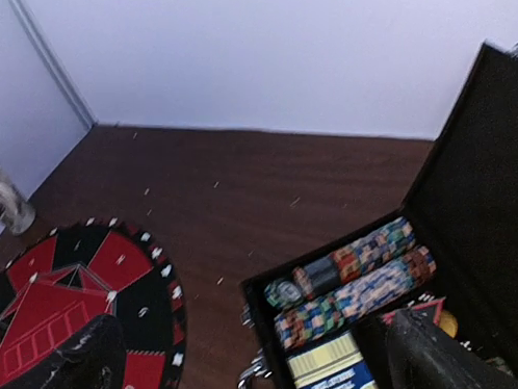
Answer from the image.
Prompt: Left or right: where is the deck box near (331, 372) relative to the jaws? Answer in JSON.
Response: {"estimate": "right"}

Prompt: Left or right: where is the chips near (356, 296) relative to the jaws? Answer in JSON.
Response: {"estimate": "right"}

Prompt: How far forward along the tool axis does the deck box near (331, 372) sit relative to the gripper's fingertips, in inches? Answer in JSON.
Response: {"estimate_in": 4.0}

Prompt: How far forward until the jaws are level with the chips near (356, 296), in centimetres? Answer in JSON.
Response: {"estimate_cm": 15.8}

